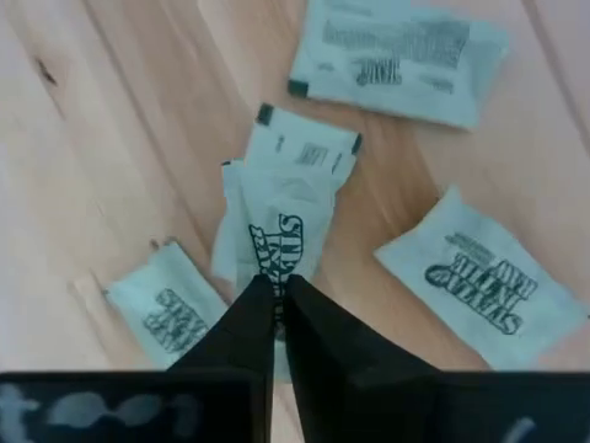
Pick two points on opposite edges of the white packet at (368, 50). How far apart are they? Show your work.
True size ≈ 5.8 cm
Edge pixels: (300, 37), (495, 76)
Size in the image = √((495 − 300)² + (76 − 37)²) = 199 px
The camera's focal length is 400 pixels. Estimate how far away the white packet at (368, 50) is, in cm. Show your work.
Distance from the camera = focal length × true size / size in the image = 400 × 5.8 / 199 = 11.7 cm
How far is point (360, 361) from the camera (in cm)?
6.2
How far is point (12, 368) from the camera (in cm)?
14.7
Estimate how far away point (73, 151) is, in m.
0.135
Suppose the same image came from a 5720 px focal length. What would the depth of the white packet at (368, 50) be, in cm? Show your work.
Distance from the camera = focal length × true size / size in the image = 5720 × 5.8 / 199 = 166.7 cm
